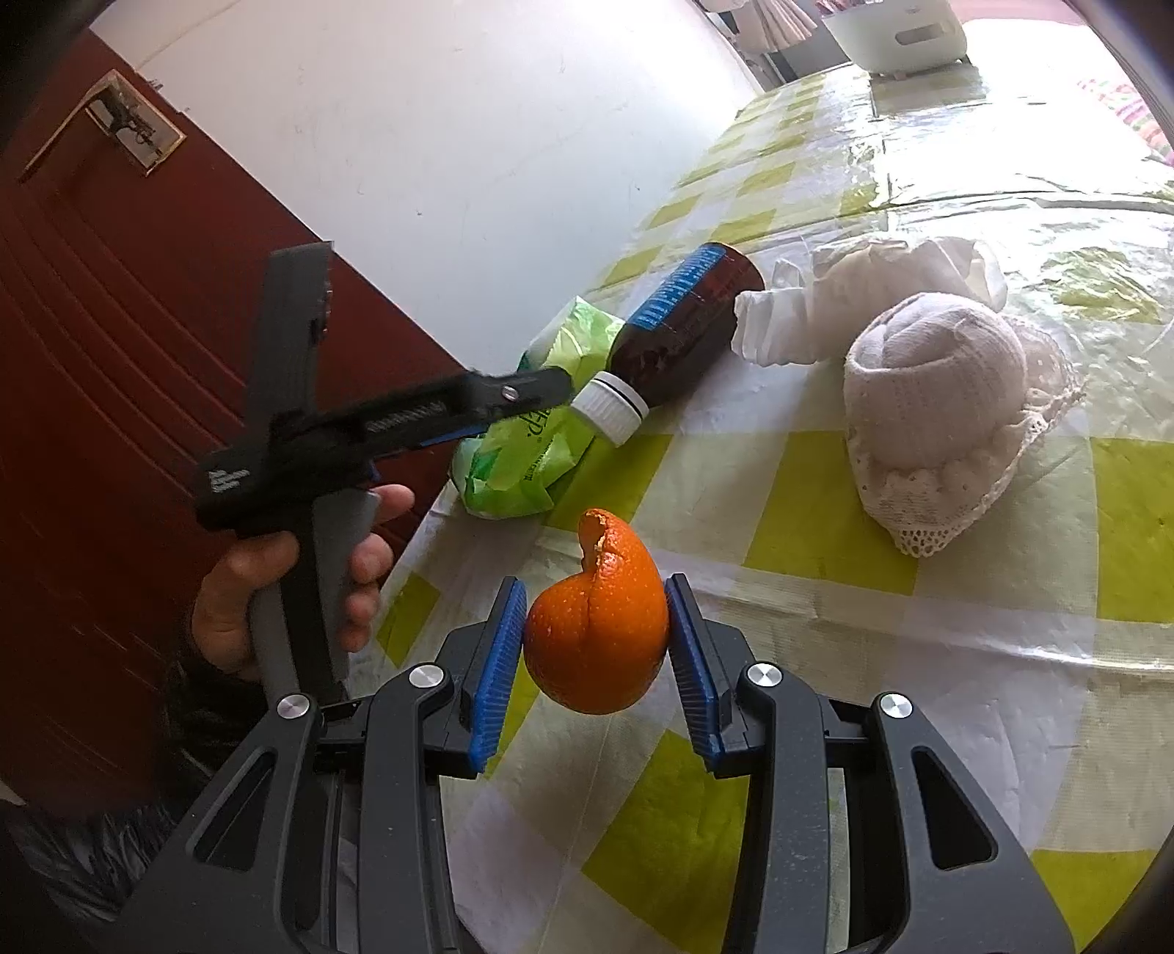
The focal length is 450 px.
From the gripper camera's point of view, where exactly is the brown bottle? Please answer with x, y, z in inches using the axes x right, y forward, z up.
(1.5, 7.3, 2.5)

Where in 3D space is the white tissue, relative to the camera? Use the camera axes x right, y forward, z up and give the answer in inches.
(3.0, 5.5, 2.3)

